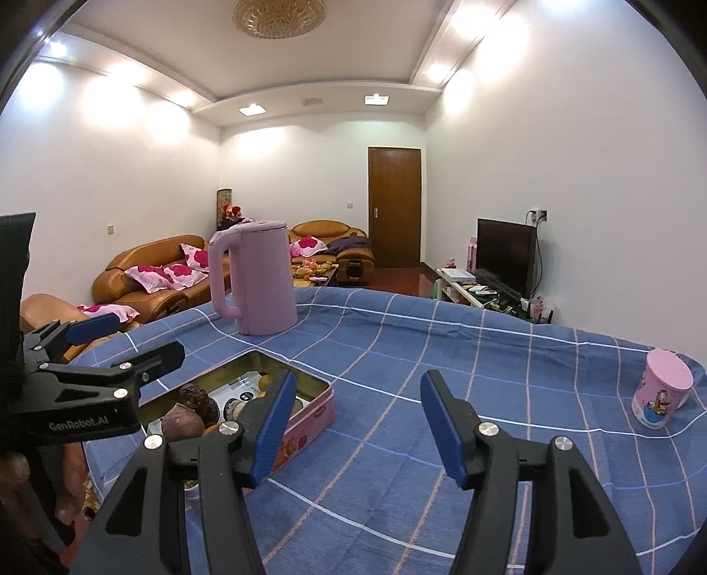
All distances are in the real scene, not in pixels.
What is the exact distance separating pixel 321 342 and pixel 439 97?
4.024 metres

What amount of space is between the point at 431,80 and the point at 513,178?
2.172 meters

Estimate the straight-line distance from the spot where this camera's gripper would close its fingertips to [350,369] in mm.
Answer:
280

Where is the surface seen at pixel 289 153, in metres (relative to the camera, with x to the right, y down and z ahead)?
(-1.120, -2.518, 3.935)

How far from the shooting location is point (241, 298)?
1.612ft

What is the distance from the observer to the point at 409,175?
412.0cm

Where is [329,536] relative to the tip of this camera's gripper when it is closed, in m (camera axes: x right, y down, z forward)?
(-0.023, 0.148, 0.027)

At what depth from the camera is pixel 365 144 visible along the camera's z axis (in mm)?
3938

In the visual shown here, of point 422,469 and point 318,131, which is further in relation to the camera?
point 318,131

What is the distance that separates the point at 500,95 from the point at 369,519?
255.4 centimetres

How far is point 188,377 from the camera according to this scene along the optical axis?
355 mm

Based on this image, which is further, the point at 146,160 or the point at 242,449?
the point at 146,160

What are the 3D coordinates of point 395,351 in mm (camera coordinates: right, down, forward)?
(65, 80, 449)

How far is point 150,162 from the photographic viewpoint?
224.0 cm

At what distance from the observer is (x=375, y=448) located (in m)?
0.255

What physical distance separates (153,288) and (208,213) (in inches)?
97.99

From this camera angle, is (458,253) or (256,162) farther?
(256,162)

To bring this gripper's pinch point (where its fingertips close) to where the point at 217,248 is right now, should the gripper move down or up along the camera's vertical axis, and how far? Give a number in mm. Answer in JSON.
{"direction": "up", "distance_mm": 133}

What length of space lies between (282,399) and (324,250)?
11.863 ft

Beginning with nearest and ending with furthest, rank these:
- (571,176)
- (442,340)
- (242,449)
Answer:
(242,449)
(442,340)
(571,176)

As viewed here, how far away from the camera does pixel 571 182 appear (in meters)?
1.021

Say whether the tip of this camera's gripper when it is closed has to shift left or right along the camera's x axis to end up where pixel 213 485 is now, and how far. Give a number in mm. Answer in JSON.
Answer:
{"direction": "left", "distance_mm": 39}

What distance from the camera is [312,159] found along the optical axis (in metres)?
3.987

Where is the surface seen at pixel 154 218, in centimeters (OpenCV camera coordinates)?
(-248.3, -104.9, 252.6)

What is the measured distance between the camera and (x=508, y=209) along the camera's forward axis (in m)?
1.782

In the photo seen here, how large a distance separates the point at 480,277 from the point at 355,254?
178.9cm

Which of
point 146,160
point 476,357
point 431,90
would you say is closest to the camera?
point 476,357
